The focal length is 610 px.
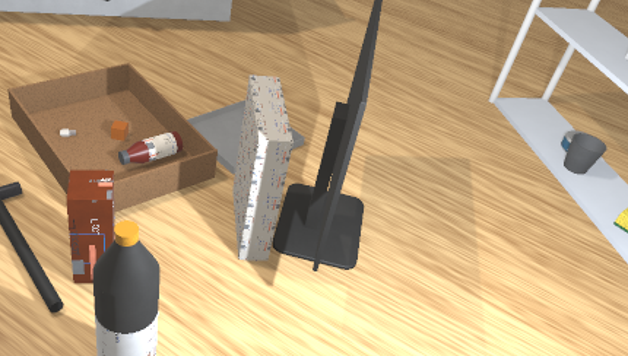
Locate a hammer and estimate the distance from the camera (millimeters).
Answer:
(16, 238), 1055 millimeters

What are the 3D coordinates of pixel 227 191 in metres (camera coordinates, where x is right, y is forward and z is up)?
(-0.190, 1.306, -0.031)

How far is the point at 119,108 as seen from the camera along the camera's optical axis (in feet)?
4.791

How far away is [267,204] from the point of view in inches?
42.54

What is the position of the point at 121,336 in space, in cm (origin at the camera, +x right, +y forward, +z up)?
(-26.2, 80.6, -21.5)

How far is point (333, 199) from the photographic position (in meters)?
0.900

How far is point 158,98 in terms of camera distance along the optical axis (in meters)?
1.416

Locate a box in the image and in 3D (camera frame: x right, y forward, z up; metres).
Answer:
(260, 167), at (-0.092, 1.023, 0.018)

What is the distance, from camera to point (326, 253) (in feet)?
3.967

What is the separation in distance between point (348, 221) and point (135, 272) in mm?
617

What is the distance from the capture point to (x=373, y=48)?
0.926 metres

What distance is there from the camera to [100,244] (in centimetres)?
98.9

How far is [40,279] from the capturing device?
0.998m

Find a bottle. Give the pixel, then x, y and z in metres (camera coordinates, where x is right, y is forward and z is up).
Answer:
(126, 312), at (-0.246, 0.777, -0.177)
